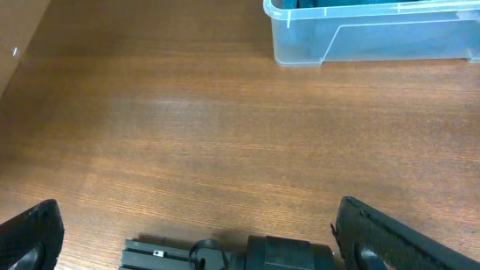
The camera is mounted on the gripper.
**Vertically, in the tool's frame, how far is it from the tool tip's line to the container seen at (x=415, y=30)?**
0.7 centimetres up

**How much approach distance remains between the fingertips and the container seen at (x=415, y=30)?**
~30.7 centimetres

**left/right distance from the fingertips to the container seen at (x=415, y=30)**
27.9 centimetres right

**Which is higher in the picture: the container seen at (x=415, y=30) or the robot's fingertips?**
the container seen at (x=415, y=30)

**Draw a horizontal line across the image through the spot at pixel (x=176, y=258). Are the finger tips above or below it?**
above

